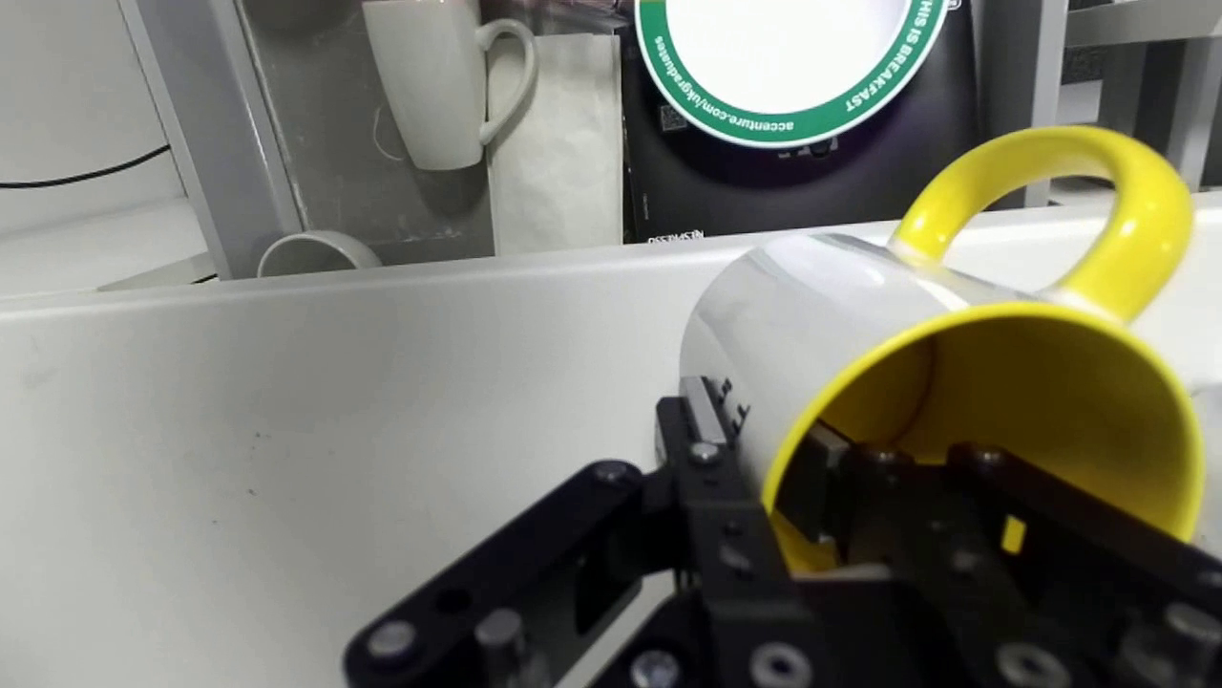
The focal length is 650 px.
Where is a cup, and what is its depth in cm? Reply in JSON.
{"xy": [431, 41], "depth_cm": 39.2}
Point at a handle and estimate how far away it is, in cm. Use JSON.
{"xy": [1113, 283], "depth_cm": 12.3}
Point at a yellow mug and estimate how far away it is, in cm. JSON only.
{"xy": [846, 335], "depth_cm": 12.3}
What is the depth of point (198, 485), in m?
0.383
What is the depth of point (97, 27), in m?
1.043
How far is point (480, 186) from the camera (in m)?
0.485
